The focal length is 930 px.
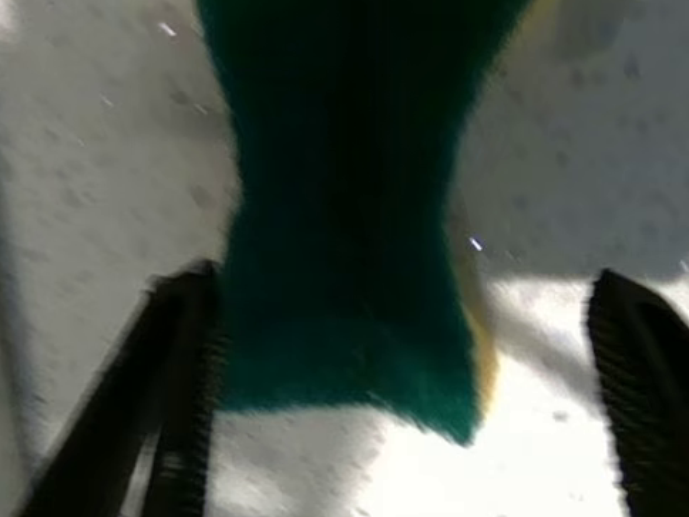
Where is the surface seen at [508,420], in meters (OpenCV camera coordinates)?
(0.033, 0.034, 0.191)

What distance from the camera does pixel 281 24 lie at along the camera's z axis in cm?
13.4

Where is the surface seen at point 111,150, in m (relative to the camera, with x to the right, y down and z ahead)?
(-0.043, -0.019, 0.170)

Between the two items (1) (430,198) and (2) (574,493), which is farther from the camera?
(2) (574,493)

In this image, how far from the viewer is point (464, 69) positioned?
0.133 metres

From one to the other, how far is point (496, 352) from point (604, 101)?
0.053m

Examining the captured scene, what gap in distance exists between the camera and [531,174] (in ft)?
0.562

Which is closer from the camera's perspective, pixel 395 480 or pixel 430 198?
pixel 430 198

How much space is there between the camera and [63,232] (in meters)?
0.178

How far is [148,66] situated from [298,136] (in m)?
0.038

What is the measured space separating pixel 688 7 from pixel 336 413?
0.100 m

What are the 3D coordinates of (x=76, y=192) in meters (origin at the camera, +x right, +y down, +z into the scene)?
(-0.051, -0.012, 0.174)

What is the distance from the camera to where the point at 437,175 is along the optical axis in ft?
0.459

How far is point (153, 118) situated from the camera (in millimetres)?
167

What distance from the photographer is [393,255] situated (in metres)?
0.146

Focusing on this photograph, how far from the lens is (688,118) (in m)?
0.164

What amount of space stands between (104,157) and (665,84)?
0.326 ft

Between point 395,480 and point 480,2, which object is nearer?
point 480,2

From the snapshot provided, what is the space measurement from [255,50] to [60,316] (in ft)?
0.258

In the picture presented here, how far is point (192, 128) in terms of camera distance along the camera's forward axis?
0.551ft

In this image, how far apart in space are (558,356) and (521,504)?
3.7cm
